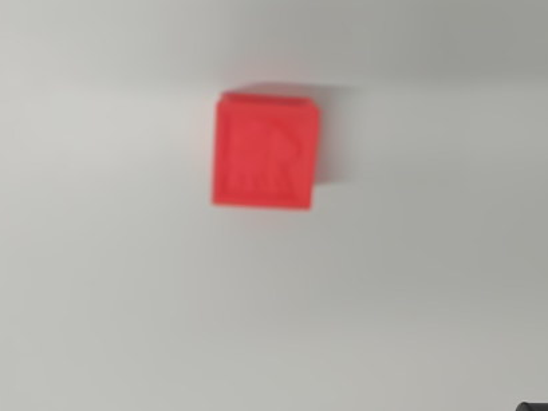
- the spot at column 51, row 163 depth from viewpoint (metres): 0.41
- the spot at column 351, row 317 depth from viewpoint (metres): 0.43
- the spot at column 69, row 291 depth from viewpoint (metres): 0.43
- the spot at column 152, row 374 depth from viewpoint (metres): 0.44
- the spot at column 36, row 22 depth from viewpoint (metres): 0.39
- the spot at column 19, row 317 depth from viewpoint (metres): 0.43
